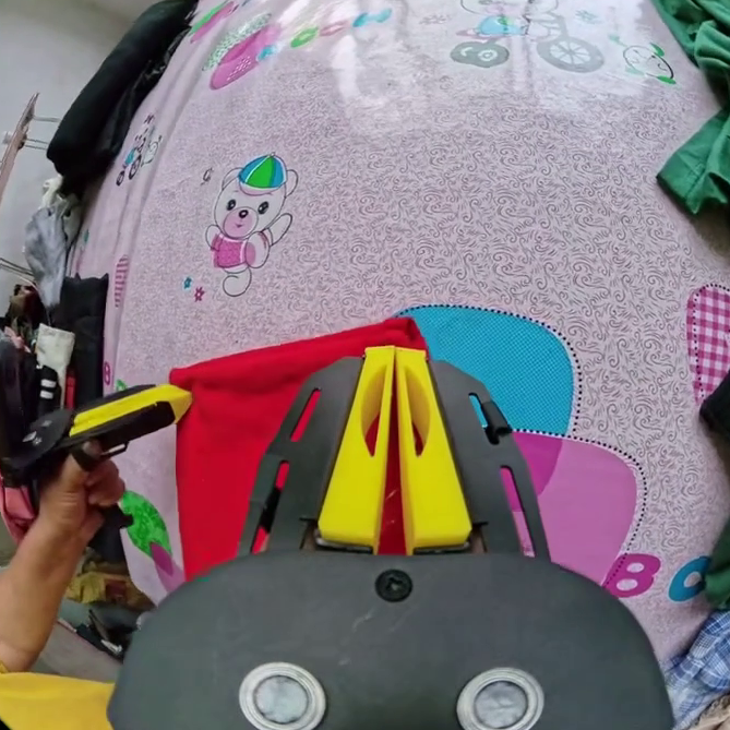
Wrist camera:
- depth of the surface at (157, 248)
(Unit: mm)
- 363 millimeters
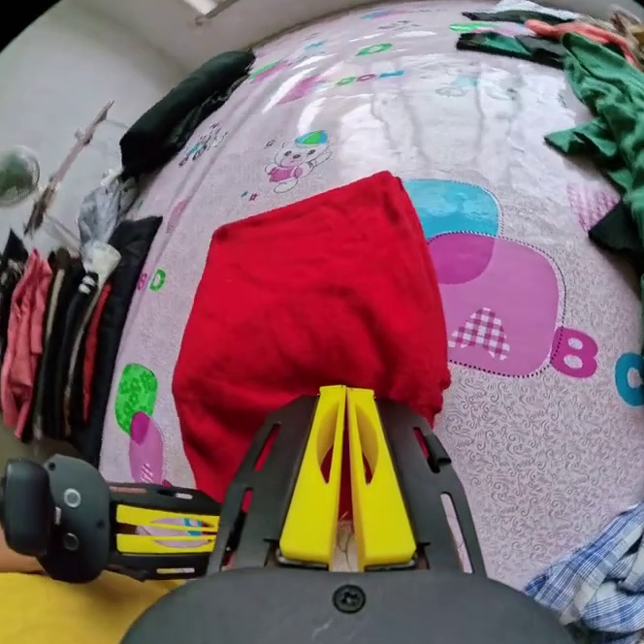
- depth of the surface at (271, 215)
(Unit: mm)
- 340 millimeters
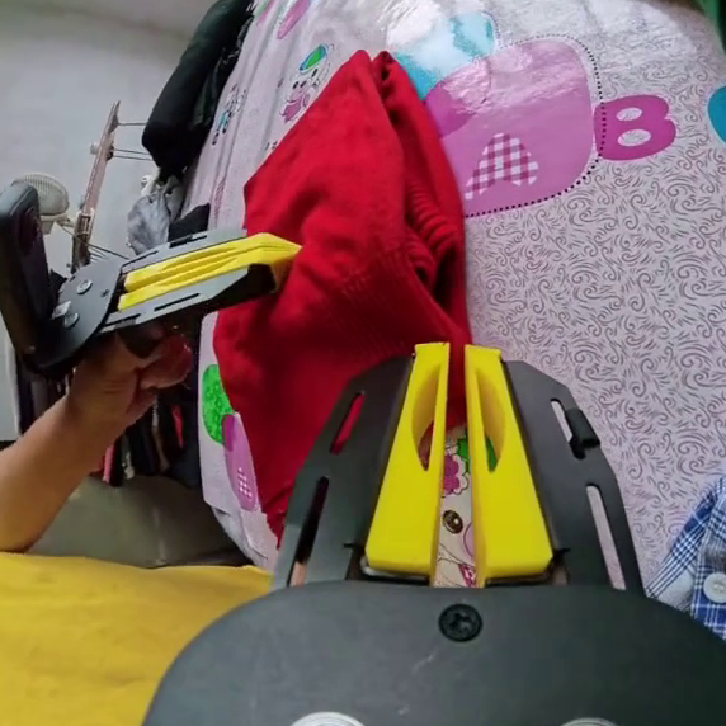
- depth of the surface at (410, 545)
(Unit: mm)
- 63 millimeters
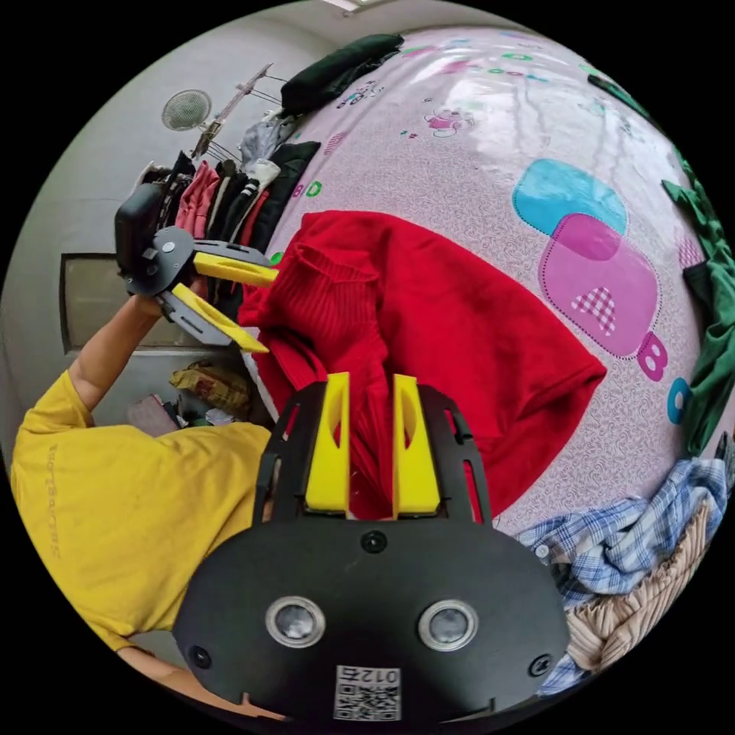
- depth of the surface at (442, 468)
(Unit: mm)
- 69 millimeters
